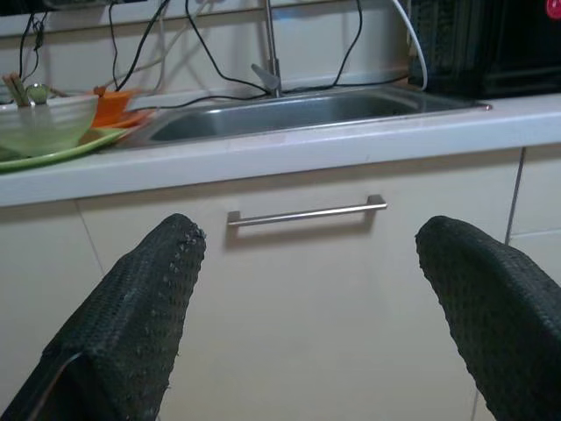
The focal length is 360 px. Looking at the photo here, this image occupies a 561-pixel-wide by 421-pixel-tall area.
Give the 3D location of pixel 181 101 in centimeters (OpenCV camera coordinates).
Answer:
(-25.4, -27.3, 87.7)

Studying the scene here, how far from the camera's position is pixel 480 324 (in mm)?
73

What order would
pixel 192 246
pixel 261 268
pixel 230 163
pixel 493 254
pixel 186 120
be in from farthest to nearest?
pixel 186 120 > pixel 261 268 > pixel 230 163 > pixel 192 246 > pixel 493 254

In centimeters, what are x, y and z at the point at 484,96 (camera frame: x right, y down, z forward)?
(30.8, -17.5, 53.9)

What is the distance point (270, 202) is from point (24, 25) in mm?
769

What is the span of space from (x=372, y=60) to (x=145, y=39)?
1.799 ft

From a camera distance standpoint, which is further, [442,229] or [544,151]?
[544,151]

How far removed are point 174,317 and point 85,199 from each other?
1.325 feet

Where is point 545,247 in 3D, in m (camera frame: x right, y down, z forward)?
(0.376, 0.052, 0.505)

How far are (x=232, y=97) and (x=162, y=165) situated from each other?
1.736 ft

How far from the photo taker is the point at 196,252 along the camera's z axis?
9.8 cm

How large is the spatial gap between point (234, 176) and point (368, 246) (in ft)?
0.668

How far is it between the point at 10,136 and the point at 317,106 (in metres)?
0.581

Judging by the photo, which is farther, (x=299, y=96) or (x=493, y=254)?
(x=299, y=96)

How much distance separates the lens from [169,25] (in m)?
0.821

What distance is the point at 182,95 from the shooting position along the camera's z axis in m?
0.882

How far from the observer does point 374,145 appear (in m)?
0.407

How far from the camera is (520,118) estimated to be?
0.411m

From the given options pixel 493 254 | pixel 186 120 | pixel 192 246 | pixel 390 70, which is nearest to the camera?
pixel 493 254

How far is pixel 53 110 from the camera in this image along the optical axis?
0.424 metres

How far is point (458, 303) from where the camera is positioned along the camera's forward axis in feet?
0.271

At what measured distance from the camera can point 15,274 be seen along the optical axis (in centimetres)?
46.4

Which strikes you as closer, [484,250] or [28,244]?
[484,250]
